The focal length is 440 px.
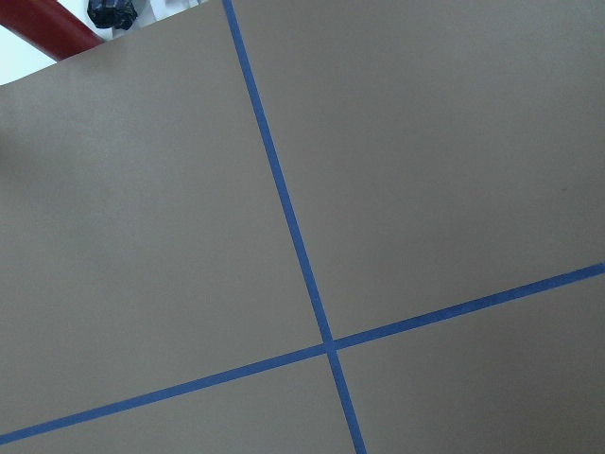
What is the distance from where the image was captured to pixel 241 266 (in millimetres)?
460

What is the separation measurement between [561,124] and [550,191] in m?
0.066

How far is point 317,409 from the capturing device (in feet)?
1.431

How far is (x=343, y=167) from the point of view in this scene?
452mm

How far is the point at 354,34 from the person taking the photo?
0.461 m

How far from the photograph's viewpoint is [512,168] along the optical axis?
1.396 feet

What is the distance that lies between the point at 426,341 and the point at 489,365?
0.060 meters

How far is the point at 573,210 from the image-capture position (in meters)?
0.414

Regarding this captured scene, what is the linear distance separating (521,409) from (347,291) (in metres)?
0.192

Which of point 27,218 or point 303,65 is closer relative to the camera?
point 303,65

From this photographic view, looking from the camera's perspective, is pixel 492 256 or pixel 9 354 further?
pixel 9 354

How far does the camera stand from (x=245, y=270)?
0.459 metres

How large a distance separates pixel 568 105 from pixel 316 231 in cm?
27.2

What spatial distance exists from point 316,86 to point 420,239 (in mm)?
192

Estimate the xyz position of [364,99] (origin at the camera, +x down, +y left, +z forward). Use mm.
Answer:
(-134, -63, 454)

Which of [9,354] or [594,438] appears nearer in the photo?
[594,438]

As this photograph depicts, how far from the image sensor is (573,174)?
41.6 centimetres

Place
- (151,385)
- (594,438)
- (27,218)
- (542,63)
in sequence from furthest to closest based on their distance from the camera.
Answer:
(27,218), (151,385), (542,63), (594,438)

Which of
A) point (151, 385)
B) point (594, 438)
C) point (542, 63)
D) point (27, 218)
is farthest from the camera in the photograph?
point (27, 218)

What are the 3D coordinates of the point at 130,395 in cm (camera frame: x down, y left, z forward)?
(17.7, 18.3, 46.7)

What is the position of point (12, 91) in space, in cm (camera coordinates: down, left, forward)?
(-16.5, 34.6, 52.1)

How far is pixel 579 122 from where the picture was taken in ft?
1.376

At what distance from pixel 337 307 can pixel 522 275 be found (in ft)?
0.586
